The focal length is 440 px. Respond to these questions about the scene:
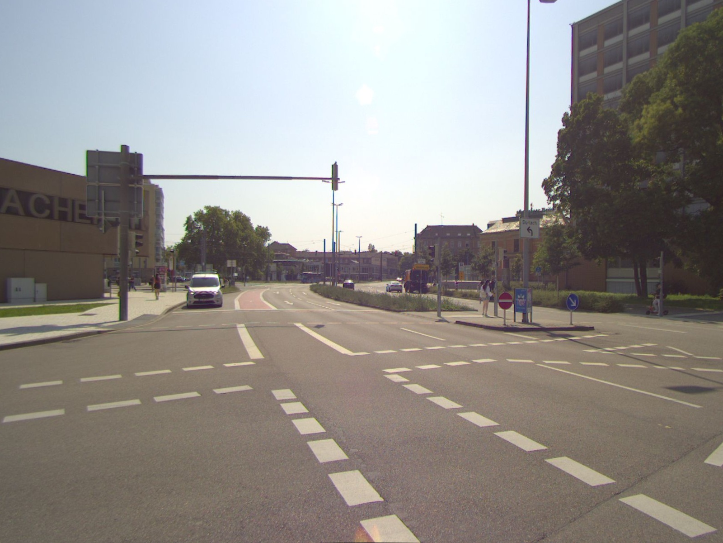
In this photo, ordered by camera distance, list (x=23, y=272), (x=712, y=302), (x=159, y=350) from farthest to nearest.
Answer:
(x=712, y=302), (x=23, y=272), (x=159, y=350)

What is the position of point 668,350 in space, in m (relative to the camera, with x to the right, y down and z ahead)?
(7.27, 1.79, 10.33)

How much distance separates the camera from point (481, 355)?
877cm

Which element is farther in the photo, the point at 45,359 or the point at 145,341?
the point at 145,341

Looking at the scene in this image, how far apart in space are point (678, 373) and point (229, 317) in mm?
12986

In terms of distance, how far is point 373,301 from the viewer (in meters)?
27.0

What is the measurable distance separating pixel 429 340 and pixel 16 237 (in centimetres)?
2561

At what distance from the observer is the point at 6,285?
80.6ft

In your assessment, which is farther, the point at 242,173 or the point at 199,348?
the point at 242,173

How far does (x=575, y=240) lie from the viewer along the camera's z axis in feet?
126

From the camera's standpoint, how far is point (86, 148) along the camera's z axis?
54.8 ft

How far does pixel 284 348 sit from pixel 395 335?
3.32 m

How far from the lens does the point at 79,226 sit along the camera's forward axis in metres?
28.7

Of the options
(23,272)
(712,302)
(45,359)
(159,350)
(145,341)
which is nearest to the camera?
(45,359)

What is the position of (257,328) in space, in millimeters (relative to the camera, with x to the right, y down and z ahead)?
(-2851, 1508, 12294)

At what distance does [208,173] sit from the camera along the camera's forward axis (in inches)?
688

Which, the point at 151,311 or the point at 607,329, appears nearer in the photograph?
the point at 607,329

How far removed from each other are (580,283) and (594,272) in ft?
6.84

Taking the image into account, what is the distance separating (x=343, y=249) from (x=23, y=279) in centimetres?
5075

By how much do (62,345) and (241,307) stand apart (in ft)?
36.4

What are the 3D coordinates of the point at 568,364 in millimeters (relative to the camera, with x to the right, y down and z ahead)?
(3816, 1640, 8087)

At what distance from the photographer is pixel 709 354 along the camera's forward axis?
9.86m

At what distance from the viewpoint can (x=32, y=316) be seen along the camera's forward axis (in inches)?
619
